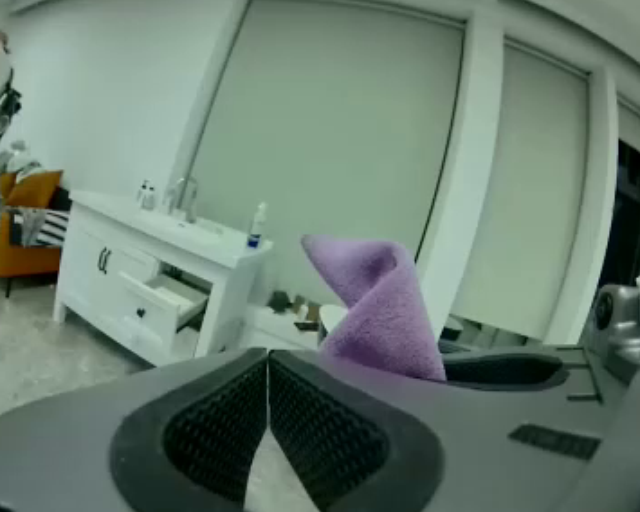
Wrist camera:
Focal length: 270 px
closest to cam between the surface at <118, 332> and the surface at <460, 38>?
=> The surface at <118, 332>.
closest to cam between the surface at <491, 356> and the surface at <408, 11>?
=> The surface at <491, 356>.
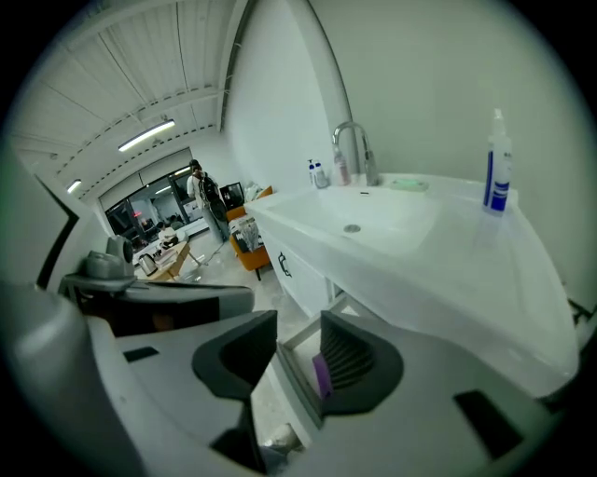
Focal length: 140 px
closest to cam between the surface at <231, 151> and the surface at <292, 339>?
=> The surface at <292, 339>.
